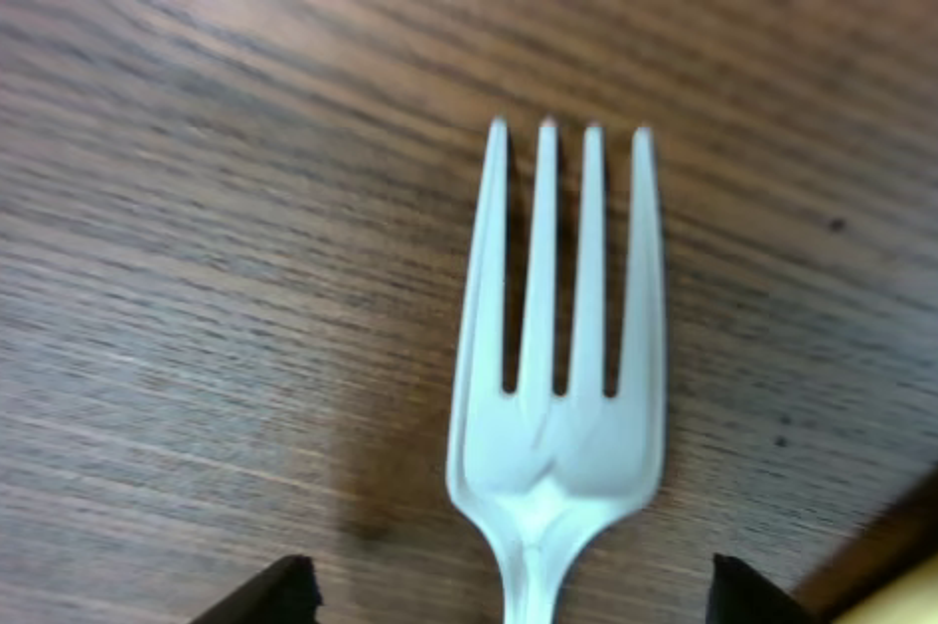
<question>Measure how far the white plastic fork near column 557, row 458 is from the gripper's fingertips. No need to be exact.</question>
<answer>2 centimetres.</answer>
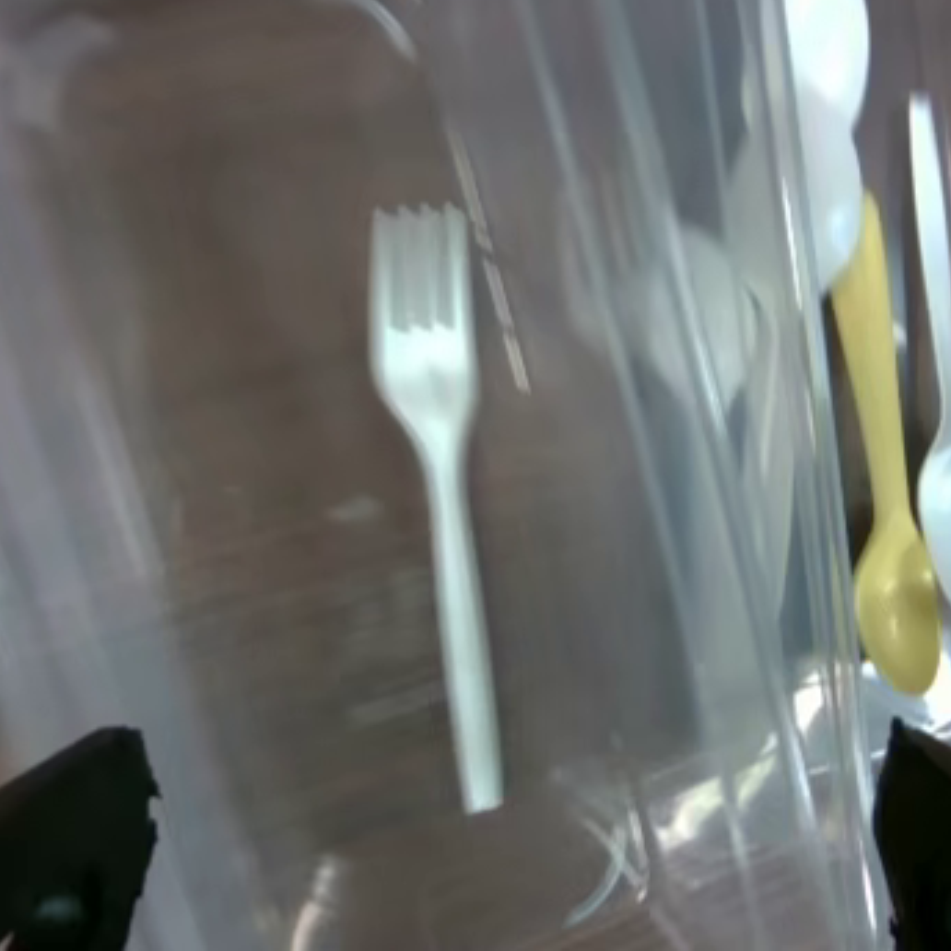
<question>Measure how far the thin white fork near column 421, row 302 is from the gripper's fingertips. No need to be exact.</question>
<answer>18 centimetres.</answer>
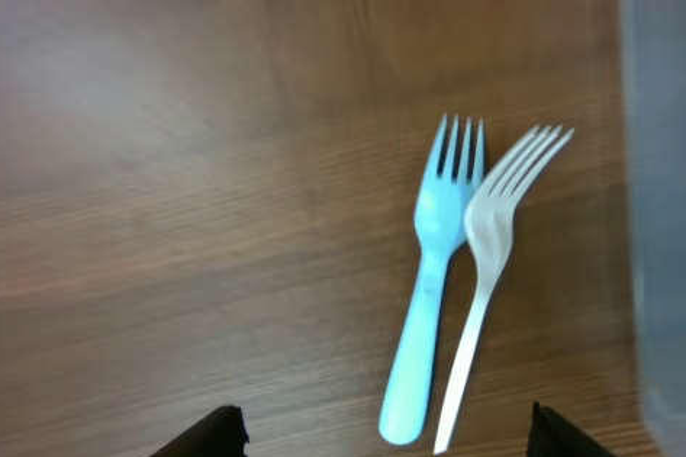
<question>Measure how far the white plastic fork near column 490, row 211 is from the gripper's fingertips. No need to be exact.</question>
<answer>12 centimetres.</answer>
